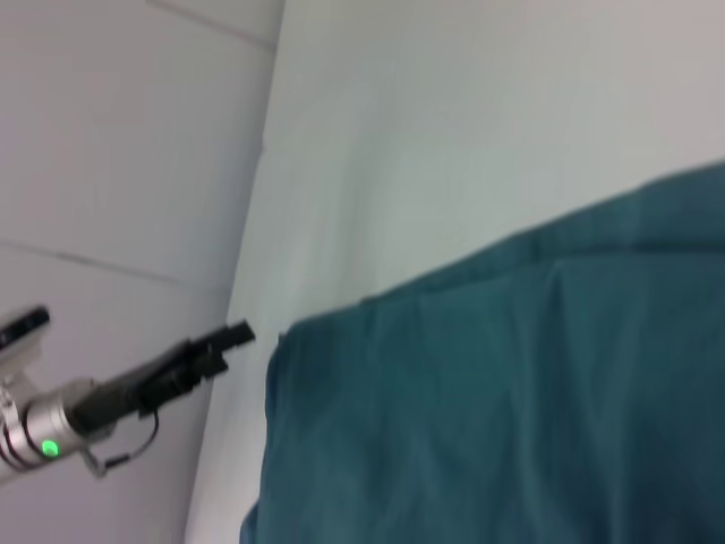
Is the separation between the spot at pixel column 67, row 246 and the camera under 57 inches?
Yes.
Is the spot at pixel column 6, row 515 in excess of 50 inches from the lens?
No.
Out of the spot at pixel column 432, row 91 and the spot at pixel column 299, row 207, which is closer in?
The spot at pixel column 432, row 91.
So how far away from us is the spot at pixel column 60, row 399 in this picture?
Approximately 20.6 inches.
Could you tell me how far apart the spot at pixel column 457, row 111 and the spot at pixel column 67, row 246 really are?
Approximately 25.7 inches.
Is the spot at pixel column 457, row 111 further back in the scene than the spot at pixel column 441, row 377?
Yes.
